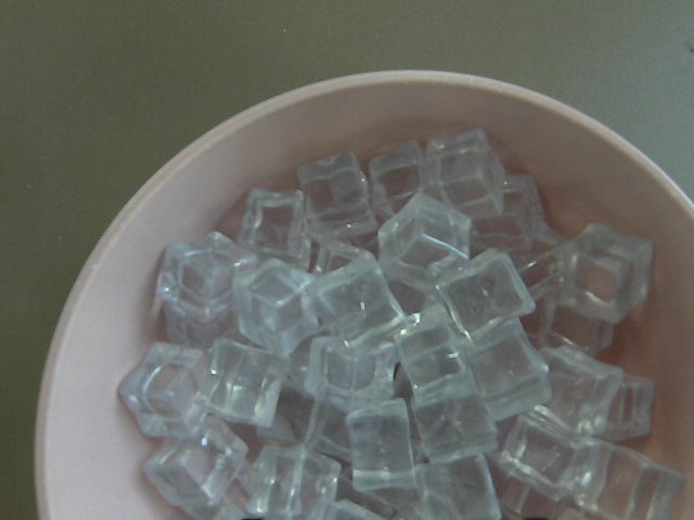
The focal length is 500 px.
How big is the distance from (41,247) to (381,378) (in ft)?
0.547

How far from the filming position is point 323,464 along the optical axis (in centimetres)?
17.3

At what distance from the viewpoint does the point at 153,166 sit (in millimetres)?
232

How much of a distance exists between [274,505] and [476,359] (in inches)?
3.31

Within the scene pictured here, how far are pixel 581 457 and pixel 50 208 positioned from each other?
0.780 feet

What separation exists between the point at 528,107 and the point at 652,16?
17.1 cm

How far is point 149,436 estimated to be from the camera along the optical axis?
0.164m

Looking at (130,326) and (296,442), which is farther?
(296,442)

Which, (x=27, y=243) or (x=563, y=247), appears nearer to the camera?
(x=563, y=247)

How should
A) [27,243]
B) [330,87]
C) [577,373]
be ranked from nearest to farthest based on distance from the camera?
[330,87] < [577,373] < [27,243]

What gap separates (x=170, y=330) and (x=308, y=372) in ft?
0.157

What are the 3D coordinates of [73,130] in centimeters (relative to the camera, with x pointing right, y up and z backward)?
(-12.7, 5.9, -23.1)

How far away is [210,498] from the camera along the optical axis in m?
0.165

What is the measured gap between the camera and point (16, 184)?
8.96 inches

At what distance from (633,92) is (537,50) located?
0.053 m

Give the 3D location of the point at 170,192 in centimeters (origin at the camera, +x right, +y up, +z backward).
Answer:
(-5.0, 1.9, -14.1)

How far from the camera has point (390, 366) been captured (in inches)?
6.63

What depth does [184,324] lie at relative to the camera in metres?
0.165

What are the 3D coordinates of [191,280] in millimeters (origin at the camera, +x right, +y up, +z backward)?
(-50, -7, -161)

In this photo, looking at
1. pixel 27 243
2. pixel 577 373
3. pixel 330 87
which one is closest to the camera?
pixel 330 87

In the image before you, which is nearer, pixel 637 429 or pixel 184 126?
pixel 637 429

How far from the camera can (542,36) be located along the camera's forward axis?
0.249m

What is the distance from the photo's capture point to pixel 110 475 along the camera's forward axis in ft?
0.490
